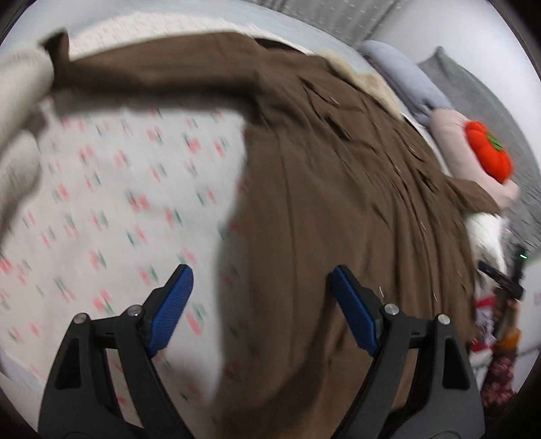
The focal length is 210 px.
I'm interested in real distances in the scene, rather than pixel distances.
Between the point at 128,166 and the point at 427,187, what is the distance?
41.3 centimetres

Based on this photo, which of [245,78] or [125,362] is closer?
[125,362]

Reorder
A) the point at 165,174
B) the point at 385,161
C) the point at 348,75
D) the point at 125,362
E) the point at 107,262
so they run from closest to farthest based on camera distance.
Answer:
the point at 125,362 → the point at 107,262 → the point at 165,174 → the point at 385,161 → the point at 348,75

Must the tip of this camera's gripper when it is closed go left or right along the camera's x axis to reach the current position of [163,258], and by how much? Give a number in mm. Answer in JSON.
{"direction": "left", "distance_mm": 63}

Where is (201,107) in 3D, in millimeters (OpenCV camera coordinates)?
(-64, -114, 191)

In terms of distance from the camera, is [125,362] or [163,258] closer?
[125,362]

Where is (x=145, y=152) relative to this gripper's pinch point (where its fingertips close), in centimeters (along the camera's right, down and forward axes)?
(-9.5, -8.7, 1.4)

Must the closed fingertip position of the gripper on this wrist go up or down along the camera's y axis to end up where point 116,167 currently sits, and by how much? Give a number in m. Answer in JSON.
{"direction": "up", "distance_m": 0.072}

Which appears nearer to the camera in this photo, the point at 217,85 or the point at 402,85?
the point at 217,85

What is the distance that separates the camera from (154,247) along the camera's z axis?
120 millimetres

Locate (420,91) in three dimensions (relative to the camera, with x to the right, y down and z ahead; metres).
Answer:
(0.836, -0.657, 0.702)

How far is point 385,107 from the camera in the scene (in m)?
0.394

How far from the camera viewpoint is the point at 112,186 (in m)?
0.122

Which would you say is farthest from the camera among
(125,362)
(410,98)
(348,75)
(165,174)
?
(410,98)

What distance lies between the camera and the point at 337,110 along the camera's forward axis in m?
0.255

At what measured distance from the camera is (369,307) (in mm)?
75

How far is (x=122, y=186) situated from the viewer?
12.5 cm

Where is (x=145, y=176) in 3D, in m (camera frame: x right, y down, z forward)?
(-0.088, -0.030, 0.137)

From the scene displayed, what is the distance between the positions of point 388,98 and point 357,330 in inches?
21.47

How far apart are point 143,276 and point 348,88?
43.4cm

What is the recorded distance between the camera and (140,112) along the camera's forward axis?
157 mm

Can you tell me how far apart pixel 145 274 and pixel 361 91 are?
50.3cm

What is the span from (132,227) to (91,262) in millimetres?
38

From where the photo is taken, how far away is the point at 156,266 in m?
0.116

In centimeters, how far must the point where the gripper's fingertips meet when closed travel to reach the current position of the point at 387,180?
20.0

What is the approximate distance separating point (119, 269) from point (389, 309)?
14.5 centimetres

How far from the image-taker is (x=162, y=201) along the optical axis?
0.138 m
